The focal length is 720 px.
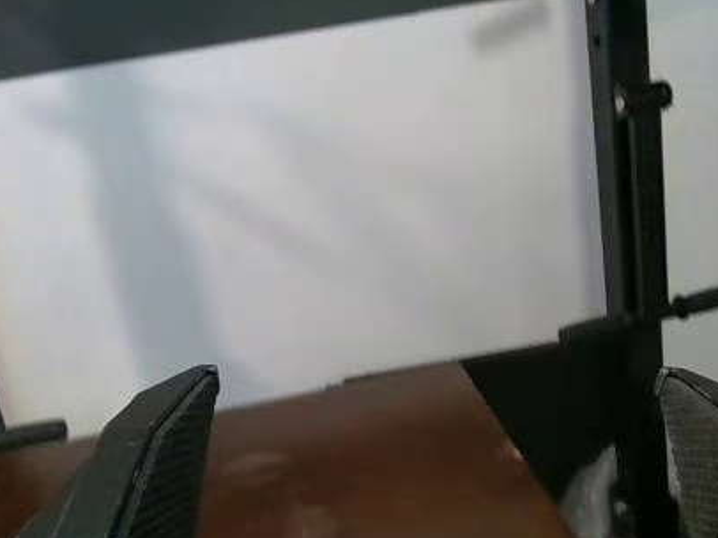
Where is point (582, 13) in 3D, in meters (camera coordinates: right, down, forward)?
(0.249, -0.284, 0.807)

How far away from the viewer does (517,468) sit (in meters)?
0.418

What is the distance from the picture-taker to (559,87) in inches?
37.37

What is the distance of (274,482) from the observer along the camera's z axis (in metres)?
0.453

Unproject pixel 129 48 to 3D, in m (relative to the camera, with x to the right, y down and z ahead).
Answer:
(-0.274, -0.263, 0.867)

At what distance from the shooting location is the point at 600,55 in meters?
0.797

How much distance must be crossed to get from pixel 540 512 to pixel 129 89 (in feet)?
2.381

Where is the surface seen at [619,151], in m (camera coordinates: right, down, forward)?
(0.295, -0.132, 0.814)

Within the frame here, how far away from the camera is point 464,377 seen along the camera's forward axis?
565 millimetres

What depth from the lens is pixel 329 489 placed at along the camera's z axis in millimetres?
432

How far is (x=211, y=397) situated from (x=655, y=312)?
2.760ft

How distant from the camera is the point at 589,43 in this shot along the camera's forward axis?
0.809 meters

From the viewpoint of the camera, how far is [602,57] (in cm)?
79.5

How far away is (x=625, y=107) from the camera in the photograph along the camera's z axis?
786 millimetres

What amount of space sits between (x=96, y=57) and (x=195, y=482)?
0.869 metres
